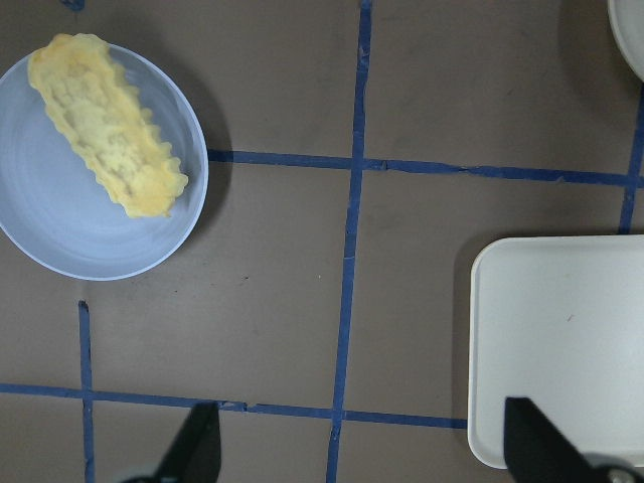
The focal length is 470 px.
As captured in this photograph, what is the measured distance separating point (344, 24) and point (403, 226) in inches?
7.00

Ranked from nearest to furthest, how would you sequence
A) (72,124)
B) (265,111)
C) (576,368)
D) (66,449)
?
(72,124) → (265,111) → (576,368) → (66,449)

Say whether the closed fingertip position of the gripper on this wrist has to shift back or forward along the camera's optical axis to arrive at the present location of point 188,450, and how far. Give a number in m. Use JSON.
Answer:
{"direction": "back", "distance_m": 0.043}

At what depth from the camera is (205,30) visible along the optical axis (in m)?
0.392

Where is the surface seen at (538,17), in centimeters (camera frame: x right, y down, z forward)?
(17.2, -18.1, 37.9)

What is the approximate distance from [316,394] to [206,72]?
309 millimetres

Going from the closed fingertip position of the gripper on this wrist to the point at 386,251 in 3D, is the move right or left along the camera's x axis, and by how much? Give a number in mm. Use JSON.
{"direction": "right", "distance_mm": 42}

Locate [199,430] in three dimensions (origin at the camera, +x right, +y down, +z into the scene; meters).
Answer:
(-0.035, 0.052, 0.126)

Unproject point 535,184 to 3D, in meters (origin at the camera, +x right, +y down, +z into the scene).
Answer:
(0.180, -0.047, 0.402)

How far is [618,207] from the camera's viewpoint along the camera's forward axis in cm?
40.2

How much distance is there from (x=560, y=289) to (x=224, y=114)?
13.20 inches

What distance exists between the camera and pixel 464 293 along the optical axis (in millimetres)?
421

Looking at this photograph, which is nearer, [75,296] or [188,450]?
[188,450]

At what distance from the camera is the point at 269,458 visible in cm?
45.7

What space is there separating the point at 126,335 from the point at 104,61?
0.805ft

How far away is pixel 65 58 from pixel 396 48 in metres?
0.258

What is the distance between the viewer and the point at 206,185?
1.276 feet

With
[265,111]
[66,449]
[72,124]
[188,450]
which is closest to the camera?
[188,450]

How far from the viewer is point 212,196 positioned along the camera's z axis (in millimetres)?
417

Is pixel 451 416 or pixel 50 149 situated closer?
pixel 50 149

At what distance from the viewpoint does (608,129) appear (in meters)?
0.392

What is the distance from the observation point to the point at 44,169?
41.5 cm

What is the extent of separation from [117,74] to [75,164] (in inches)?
4.17

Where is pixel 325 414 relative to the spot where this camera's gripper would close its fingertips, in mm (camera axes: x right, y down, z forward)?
(-13, 109, 287)

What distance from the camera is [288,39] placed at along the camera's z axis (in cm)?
39.0

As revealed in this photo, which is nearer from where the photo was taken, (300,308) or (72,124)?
(72,124)

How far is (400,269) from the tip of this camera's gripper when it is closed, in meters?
0.268
